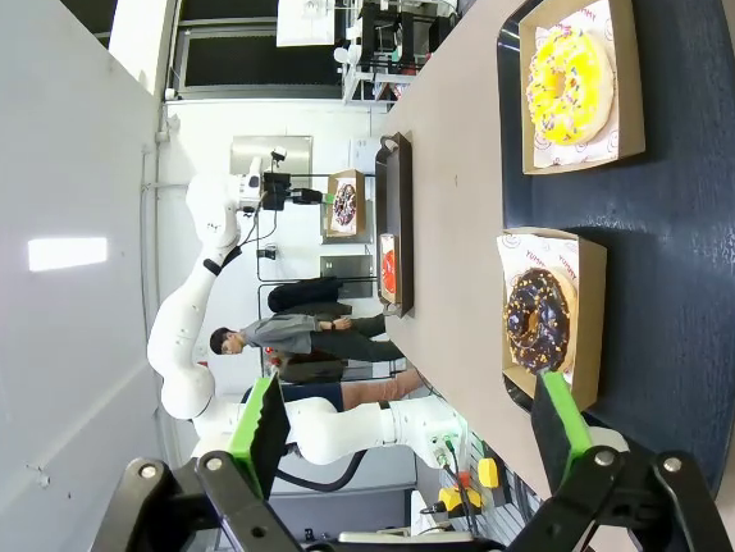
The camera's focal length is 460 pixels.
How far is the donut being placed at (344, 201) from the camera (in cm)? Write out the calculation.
Physical span ≈ 9.4 cm
Edge pixels: (344, 185), (344, 226)
Span in the image = 226 - 185 = 41 px
Distance = focal length * physical span / span in the image = 460 * 9.4 / 41 = 105.5 cm
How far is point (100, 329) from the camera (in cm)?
274.5
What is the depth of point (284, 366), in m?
3.897
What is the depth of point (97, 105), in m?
2.626
